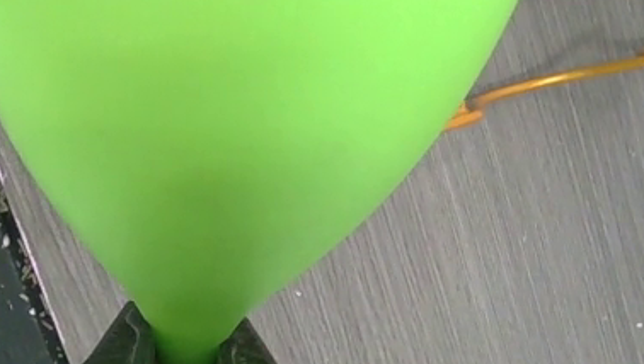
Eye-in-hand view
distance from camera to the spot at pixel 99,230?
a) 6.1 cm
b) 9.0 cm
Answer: b
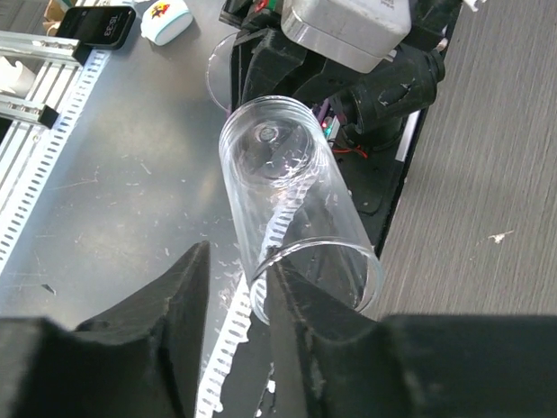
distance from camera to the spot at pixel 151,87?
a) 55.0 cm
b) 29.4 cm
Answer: a
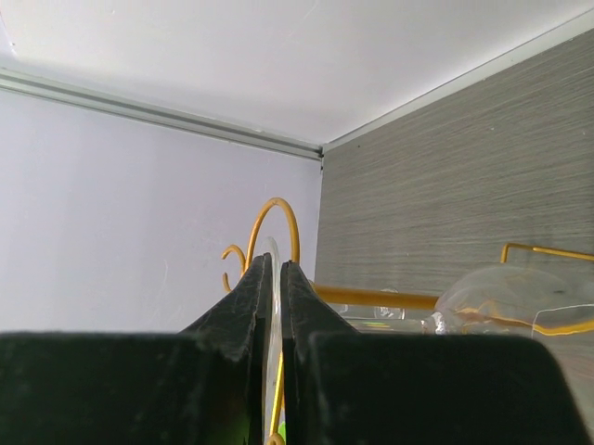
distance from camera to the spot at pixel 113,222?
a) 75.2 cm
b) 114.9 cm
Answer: a
